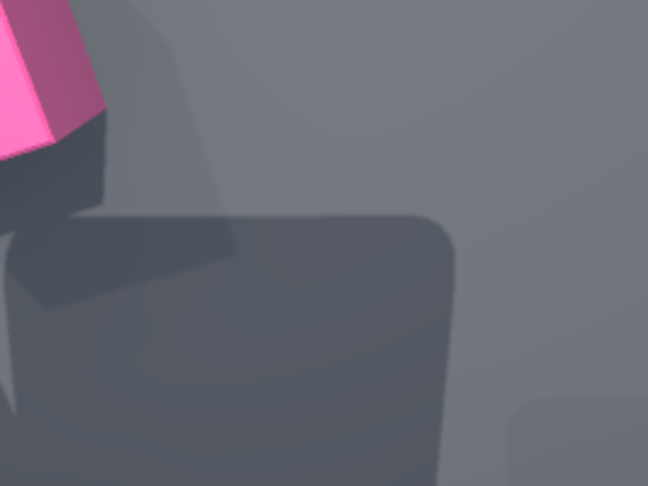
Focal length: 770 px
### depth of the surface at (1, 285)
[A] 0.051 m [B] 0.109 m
B

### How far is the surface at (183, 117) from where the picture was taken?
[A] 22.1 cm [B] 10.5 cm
B

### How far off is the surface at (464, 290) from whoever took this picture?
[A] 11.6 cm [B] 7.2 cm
A

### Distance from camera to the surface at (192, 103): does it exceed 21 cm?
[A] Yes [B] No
B

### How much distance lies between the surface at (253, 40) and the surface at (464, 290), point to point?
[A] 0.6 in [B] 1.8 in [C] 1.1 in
B

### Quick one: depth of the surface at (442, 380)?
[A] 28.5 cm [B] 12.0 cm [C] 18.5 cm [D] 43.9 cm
B

